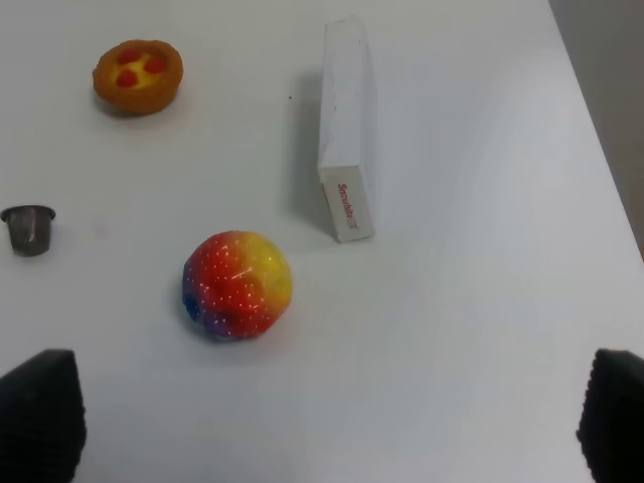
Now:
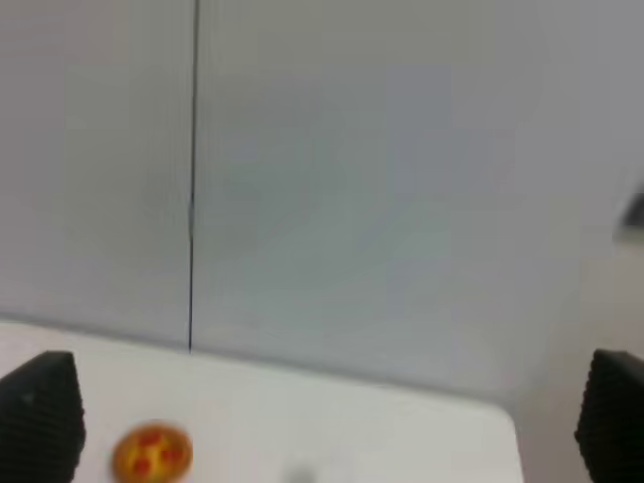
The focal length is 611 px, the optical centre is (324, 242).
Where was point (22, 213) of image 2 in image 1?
out of view
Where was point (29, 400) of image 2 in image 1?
on the gripper
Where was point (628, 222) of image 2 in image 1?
out of view
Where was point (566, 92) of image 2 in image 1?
out of view
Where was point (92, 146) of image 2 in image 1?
out of view
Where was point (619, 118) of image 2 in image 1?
out of view
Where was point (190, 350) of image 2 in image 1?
out of view
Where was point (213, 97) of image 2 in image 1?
out of view
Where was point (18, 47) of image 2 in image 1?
out of view
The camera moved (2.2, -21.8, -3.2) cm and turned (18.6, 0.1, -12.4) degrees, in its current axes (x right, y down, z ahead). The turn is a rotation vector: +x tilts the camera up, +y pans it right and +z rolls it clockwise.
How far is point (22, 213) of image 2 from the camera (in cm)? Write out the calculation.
In image 1: out of view, so can't triangulate
Estimated depth: about 63.1 cm
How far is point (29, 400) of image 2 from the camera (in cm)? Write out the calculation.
In image 1: it moves with the camera, so can't triangulate
Estimated depth: about 9.8 cm
